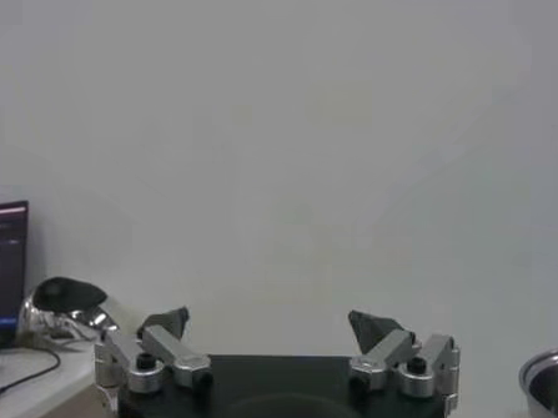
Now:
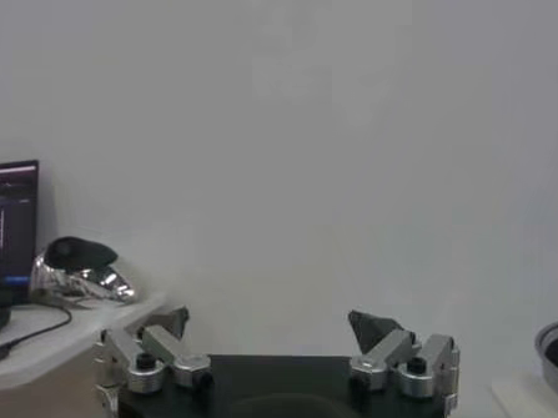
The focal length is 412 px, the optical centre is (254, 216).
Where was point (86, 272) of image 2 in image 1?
[75, 313]
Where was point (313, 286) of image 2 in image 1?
[303, 321]
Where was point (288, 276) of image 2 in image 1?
[278, 312]
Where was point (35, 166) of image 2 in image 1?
[25, 207]
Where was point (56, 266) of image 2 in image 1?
[45, 308]
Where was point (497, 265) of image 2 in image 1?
[481, 296]
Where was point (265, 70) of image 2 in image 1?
[250, 111]
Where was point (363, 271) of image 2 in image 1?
[352, 305]
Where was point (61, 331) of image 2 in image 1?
[49, 376]
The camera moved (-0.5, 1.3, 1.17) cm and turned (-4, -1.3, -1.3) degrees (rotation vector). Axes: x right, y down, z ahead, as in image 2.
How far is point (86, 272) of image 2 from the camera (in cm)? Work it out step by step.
Same point in image 1: (75, 313)
Lens distortion: small
With the camera's turn undone = (75, 313) rotated by (4, 1.3, 1.3) degrees = (87, 278)
Disparity in y = 278 - 272 = 6 px, too small to triangulate
Estimated depth ≈ 66.8 cm
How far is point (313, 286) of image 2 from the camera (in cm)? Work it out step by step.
Same point in image 1: (303, 321)
Lens distortion: small
With the camera's turn undone = (303, 321) rotated by (4, 1.3, 1.3) degrees = (310, 292)
Disparity in y = 292 - 286 = 6 px, too small to triangulate
Estimated depth ≈ 66.4 cm
